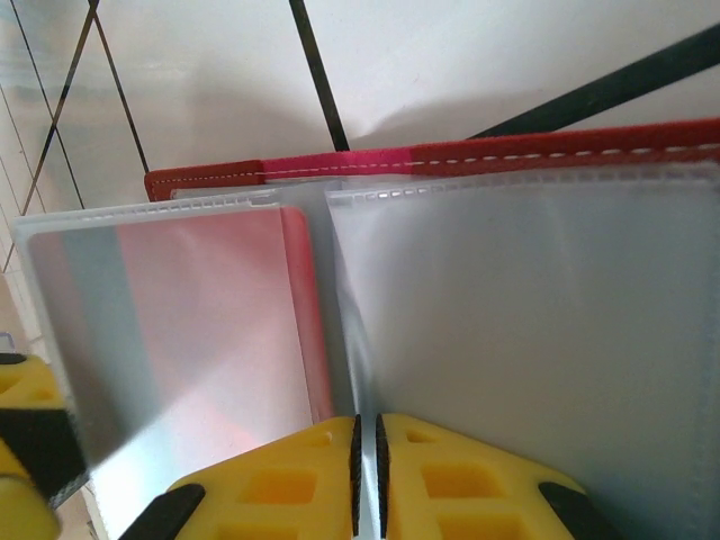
**The spot at (248, 106) is how far from the camera, in centimetres? No need to be exact.**
11

**Find the distance between the spot at (519, 176) and the camera. I need it in centimetres. No need to be exact.**
6

**Looking at this photo, what's the depth of the spot at (468, 248), in centimetres? No need to be exact.**
7

**I want to know how far the spot at (325, 207) is from the camera. I need it in centimetres. No need to be exact.**
8

**Please give distance of the spot at (27, 519) from the spot at (483, 217). I need it in centimetres. No need to be exact.**
9

